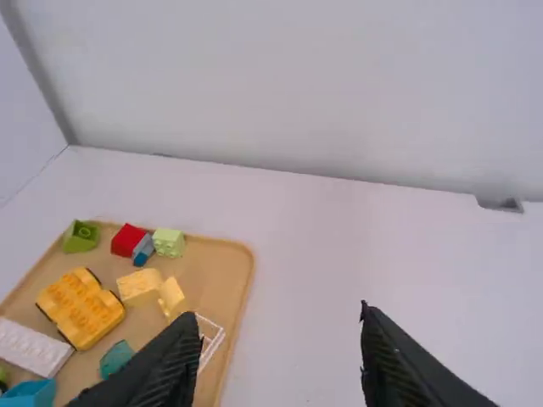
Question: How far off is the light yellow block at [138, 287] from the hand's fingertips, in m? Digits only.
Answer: 0.321

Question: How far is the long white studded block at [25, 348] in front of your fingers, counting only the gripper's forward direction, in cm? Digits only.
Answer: 16.2

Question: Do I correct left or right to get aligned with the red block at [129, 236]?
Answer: left

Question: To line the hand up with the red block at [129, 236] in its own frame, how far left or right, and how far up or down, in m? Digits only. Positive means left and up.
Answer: [0.191, -0.147]

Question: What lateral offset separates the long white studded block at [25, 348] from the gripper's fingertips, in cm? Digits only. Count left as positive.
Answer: 25.3

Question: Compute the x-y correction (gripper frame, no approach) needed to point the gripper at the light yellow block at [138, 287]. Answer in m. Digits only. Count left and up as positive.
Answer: [0.157, -0.172]

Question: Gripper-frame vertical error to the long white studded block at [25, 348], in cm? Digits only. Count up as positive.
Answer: -19.9

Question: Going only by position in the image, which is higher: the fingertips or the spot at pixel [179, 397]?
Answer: the fingertips

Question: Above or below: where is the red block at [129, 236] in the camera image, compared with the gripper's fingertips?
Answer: above

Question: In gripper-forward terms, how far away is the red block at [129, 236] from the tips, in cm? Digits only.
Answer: 29.0

